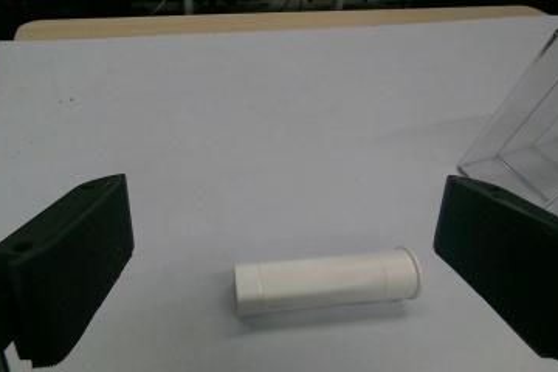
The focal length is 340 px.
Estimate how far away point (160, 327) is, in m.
0.157
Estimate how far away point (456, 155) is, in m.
0.265
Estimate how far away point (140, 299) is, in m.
0.165
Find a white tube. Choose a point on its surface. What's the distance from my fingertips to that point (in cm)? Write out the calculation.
Where the fingertips would meet: at (292, 192), depth ≈ 11.2 cm
White tube: at (326, 279), depth ≈ 15.8 cm
Forward = object depth − fingertip depth = 15.8 − 11.2 = 4.6 cm
Right of the fingertips ≈ 2.0 cm
Down from the fingertips ≈ 4.2 cm
Straight-line distance = √(forward² + right² + down²) = √(4.6² + 2.0² + 4.2²) = 6.5 cm
